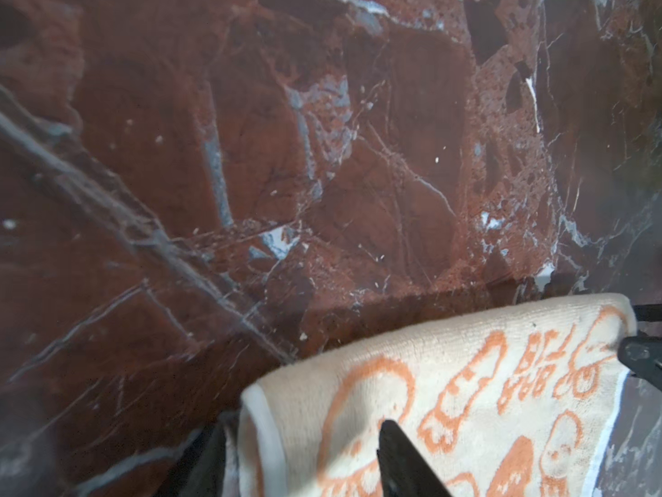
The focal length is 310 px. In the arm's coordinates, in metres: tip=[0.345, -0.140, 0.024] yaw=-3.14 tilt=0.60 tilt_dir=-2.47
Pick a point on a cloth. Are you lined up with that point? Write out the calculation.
Cloth: at (458, 370)
Going straight down, the gripper lands at: (299, 441)
Offset right in the picture: about 0.077 m
Offset up in the picture: about 0.004 m
Picture right, in the arm's axes = (cos(yaw), sin(yaw)) = (cos(-3.14), sin(-3.14)) = (-1.000, -0.002)
Picture up, in the arm's axes = (-sin(yaw), cos(yaw)) = (0.002, -1.000)
Move = offset right * picture right + offset up * picture up = 0.077 * (-1.000, -0.002) + 0.004 * (0.002, -1.000) = (-0.077, -0.004) m
Target = tip + move = (0.345, -0.140) + (-0.077, -0.004) = (0.268, -0.144) m
Length of the move = sqrt((-0.077)^2 + (-0.004)^2) = 0.077 m
Lined up (within 0.02 m)? 0.077 >= 0.02, so no
